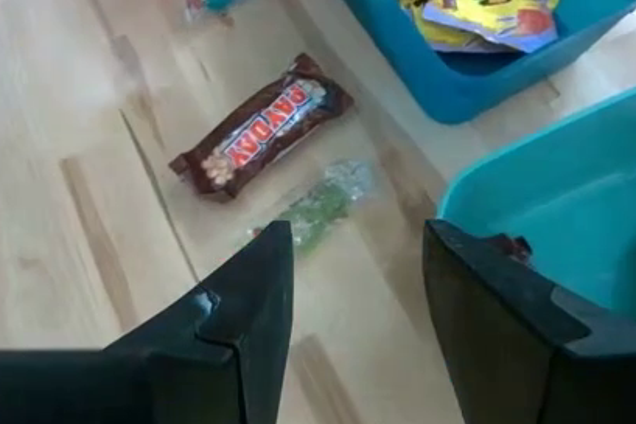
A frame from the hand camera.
Query: Which way, and how far, should the hand shift sideways to be centered on the teal bin at (x=568, y=190)?
Result: 4.6 in to the right
Query: Robot, how far forward along the gripper's pointing direction is the teal bin at (x=568, y=190) from your fingertips?
Result: Roughly 5.8 in
